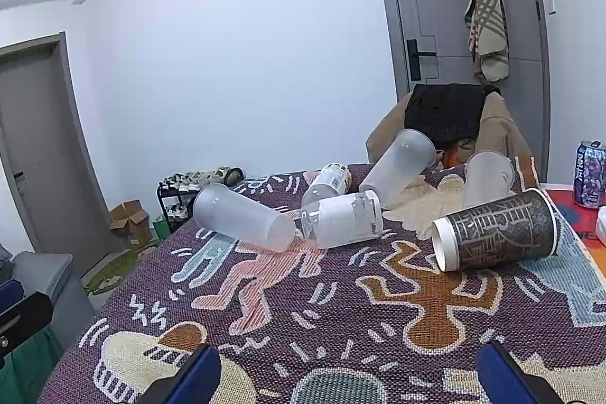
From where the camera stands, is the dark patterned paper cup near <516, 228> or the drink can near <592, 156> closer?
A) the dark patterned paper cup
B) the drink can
A
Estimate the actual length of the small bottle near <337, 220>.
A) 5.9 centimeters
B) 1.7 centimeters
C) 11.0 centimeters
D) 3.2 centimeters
C
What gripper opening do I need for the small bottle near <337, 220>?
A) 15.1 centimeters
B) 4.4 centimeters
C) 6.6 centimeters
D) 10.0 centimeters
C
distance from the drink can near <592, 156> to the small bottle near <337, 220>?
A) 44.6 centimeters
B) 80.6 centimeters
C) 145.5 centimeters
A
